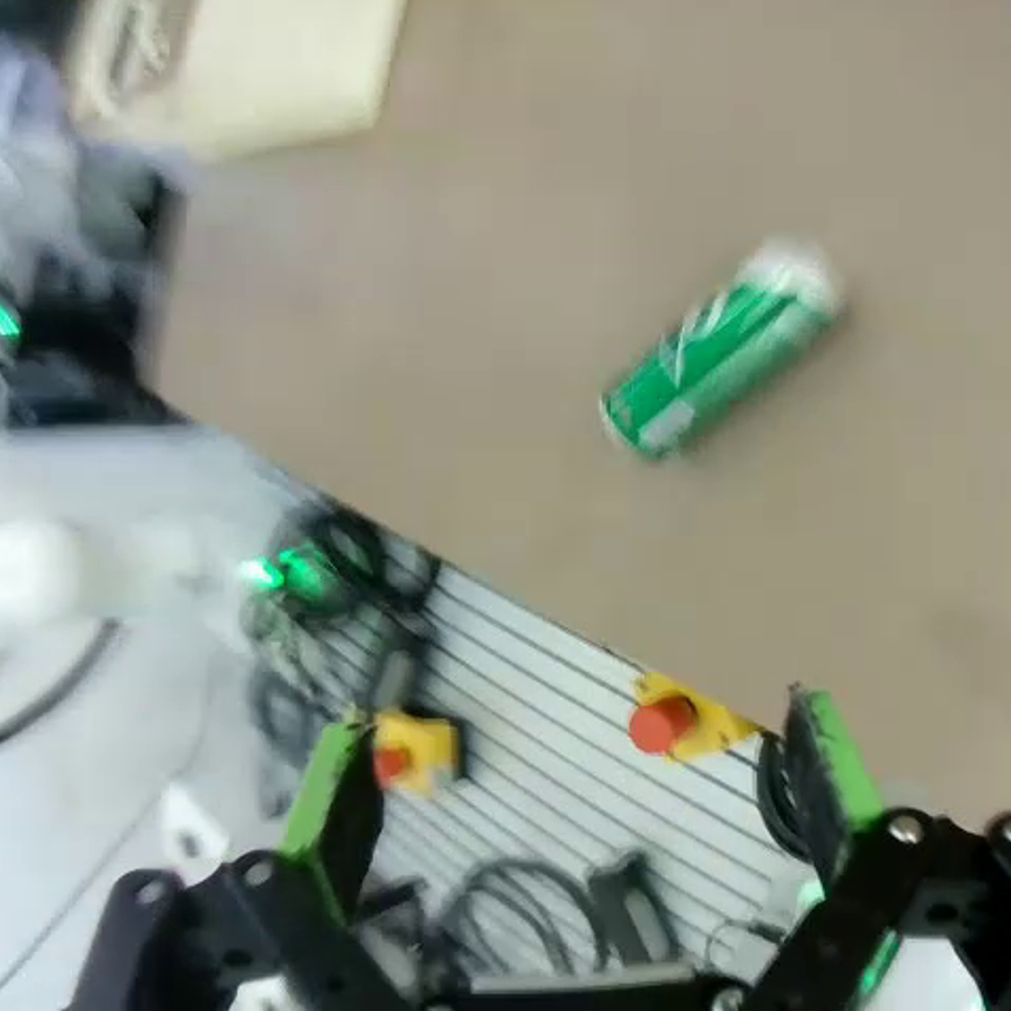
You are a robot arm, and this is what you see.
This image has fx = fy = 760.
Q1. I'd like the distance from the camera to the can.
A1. About 14.5 inches

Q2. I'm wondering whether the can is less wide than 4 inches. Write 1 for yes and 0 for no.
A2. 1

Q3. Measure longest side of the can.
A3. About 5.9 inches

